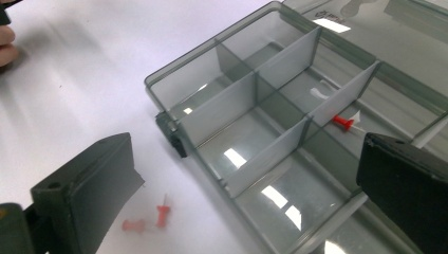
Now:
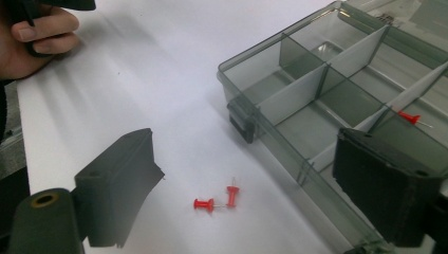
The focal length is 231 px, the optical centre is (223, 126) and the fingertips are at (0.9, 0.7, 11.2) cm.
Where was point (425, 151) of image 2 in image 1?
[343, 162]
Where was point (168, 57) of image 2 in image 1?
[112, 66]
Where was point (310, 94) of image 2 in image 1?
[246, 102]
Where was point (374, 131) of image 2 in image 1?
[306, 140]
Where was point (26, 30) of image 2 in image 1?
out of view
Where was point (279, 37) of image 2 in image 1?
[212, 43]
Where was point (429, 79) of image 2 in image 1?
[360, 81]
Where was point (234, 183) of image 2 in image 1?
[165, 201]
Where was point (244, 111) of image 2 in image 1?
[167, 127]
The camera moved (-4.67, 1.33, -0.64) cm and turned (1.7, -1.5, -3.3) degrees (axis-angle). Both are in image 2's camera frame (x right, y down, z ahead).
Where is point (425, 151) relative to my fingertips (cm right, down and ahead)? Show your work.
In image 1: (343, 162)
Lens distortion: small
Without the rotation = (343, 162) rotated by (-1.7, 1.5, 3.3) degrees = (349, 177)
Disparity in x = 349 - 425 = -76 px
Pixels from centre = 349 - 223 = 126 px
Depth = (focal length * move right - pixels from centre * move ahead) / disparity = (231 * (-4.67) - 126 * (-0.64)) / (-76) = (-1078.77 - (-80.64)) / (-76) = -998.13 / (-76) = 13.1 cm
Right of the camera = (x - centre x) * depth / focal length = (425 - 223) * 13.1 / 231 = 11.5 cm
Down from the camera = (y - centre y) * depth / focal length = (151 - 126) * 13.1 / 231 = 1.4 cm
Offset = (right, down, depth) - fingertips = (11.5, 1.4, 13.1) - (0.9, 0.7, 11.2) = (10.6, 0.7, 1.9) cm
Is that point where the fingertips would close? no
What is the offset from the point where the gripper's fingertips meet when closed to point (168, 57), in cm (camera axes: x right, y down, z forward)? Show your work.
In image 1: (112, 66)
Lens distortion: small
Without the rotation = (112, 66) rotated by (-1.7, 1.5, 3.3) degrees = (124, 68)
Disparity in x = 124 - 168 = -44 px
Pixels from centre = 124 - 223 = -99 px
Depth = (focal length * move right - pixels from centre * move ahead) / disparity = (231 * (-4.67) - (-99) * (-0.64)) / (-44) = (-1078.77 - 63.36) / (-44) = -1142.13 / (-44) = 26.0 cm
Right of the camera = (x - centre x) * depth / focal length = (168 - 223) * 26.0 / 231 = -6.2 cm
Down from the camera = (y - centre y) * depth / focal length = (57 - 126) * 26.0 / 231 = -7.8 cm
Offset = (right, down, depth) - fingertips = (-6.2, -7.8, 26.0) - (0.9, 0.7, 11.2) = (-7.1, -8.5, 14.8) cm
Is that point where the fingertips would close? no
